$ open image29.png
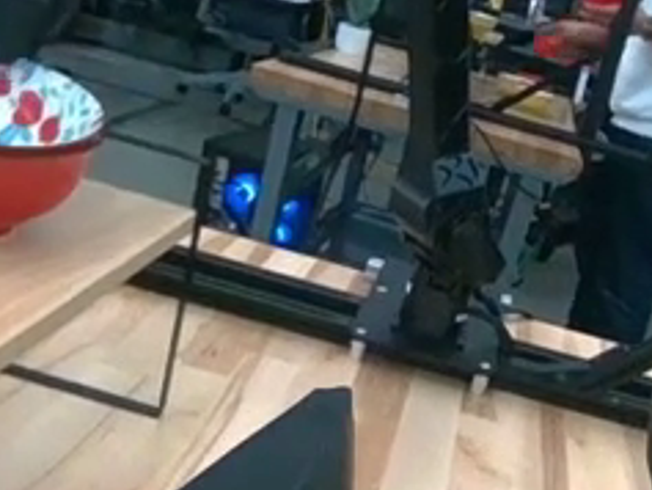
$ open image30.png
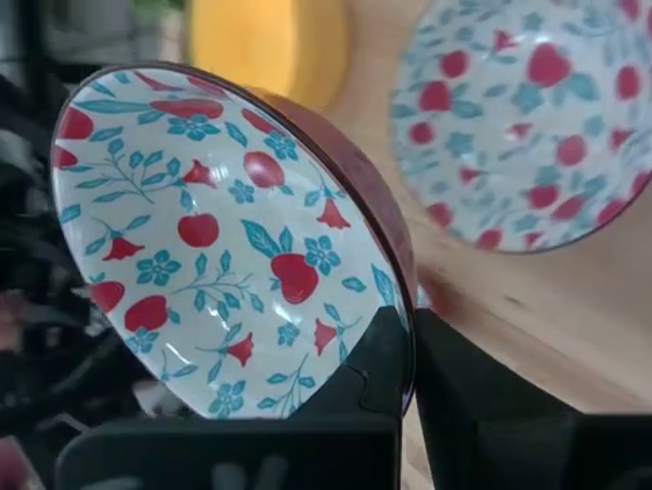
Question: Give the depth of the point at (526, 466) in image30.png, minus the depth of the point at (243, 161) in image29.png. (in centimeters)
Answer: -273.9 cm

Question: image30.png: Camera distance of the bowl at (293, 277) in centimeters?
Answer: ~15.8 cm

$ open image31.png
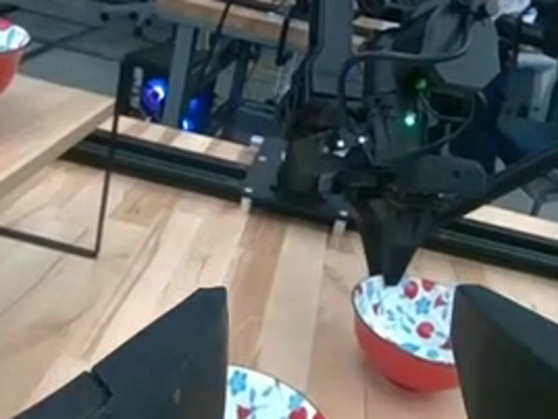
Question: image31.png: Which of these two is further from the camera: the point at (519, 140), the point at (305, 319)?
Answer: the point at (519, 140)

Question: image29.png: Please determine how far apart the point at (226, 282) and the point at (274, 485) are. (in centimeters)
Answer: ~73.9 cm

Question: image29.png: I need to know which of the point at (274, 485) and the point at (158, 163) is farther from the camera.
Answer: the point at (158, 163)

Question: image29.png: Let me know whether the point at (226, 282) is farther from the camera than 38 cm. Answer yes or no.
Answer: yes

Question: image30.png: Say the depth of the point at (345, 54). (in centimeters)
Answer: ~28.4 cm

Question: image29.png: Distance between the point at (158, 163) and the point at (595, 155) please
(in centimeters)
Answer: ~225.4 cm

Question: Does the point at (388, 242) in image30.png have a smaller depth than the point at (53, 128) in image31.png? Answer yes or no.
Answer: yes

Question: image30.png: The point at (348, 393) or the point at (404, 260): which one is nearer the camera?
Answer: the point at (348, 393)

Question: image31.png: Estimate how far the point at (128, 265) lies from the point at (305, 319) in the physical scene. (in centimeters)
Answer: ~16.4 cm

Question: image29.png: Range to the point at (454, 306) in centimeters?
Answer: ~74.7 cm

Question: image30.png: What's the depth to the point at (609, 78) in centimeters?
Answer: ~18.6 cm

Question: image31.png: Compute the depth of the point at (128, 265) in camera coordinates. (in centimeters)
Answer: ~60.0 cm

